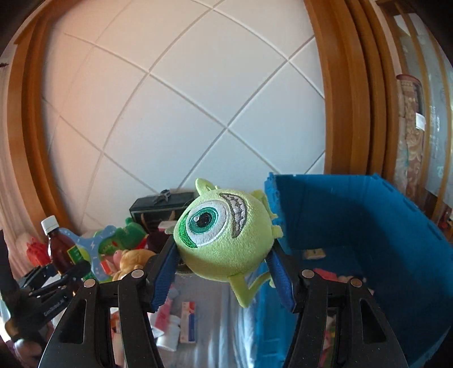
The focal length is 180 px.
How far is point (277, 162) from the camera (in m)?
0.74
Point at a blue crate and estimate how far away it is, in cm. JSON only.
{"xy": [368, 226], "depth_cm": 45.4}
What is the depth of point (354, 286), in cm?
5.7
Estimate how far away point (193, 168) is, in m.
0.72
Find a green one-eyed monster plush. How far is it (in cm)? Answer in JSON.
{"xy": [221, 235], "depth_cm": 9.3}
